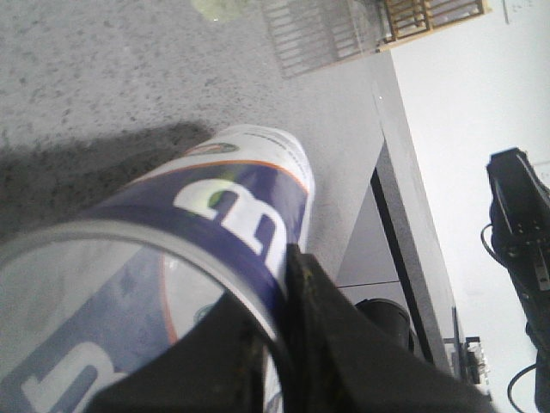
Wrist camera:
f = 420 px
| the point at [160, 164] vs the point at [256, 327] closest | point at [256, 327] |
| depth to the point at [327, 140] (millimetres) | 517 |
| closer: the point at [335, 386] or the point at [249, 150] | point at [335, 386] |
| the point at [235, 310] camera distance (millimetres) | 90 |
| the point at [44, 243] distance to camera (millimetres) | 88 |
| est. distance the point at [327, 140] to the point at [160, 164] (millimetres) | 318 |
